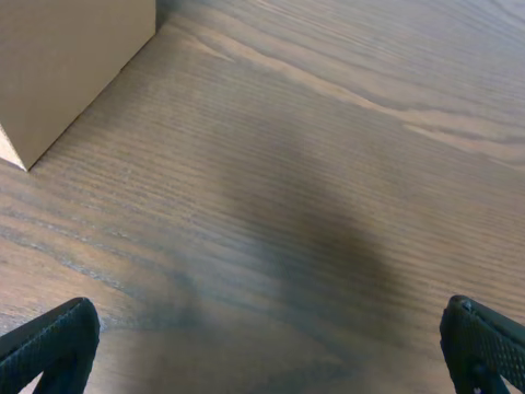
[request] what in-plane offset gets the end effector aligned with the box near (22, 58) in the wrist cam view
Reply in plain English.
[reply] Shift it 10.5 cm to the left and 6.2 cm up.
[request] How far does the box near (22, 58) lie from the point of view of this shot? Reply in plain English.
[reply] Depth: 15.1 cm.
